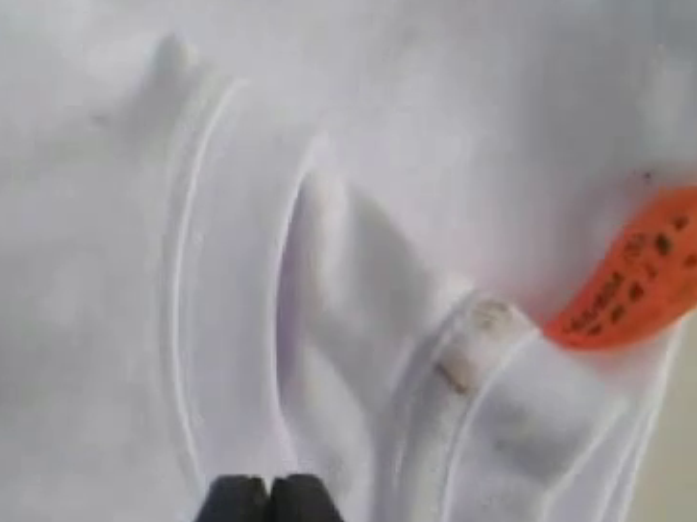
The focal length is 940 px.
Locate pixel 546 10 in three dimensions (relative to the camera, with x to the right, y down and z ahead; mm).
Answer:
(36, -46, 178)

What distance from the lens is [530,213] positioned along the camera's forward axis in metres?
0.177

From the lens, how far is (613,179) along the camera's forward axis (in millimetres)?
175

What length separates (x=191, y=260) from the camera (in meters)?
0.180

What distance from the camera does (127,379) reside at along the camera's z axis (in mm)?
182

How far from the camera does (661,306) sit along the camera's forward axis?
0.157 m

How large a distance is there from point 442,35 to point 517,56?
14mm

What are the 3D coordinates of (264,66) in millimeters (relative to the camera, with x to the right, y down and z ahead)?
(-16, -38, 183)

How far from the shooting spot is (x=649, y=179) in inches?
6.87

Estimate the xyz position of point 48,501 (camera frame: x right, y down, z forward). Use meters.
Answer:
(-0.060, 0.048, 0.184)

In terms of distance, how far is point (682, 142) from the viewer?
0.174 meters

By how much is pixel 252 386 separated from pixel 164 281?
0.027 metres

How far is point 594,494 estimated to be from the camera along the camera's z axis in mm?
174

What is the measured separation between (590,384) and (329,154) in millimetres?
63

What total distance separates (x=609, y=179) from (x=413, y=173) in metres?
0.035

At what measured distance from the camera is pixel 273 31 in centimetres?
18.3

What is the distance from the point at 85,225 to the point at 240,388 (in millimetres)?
45
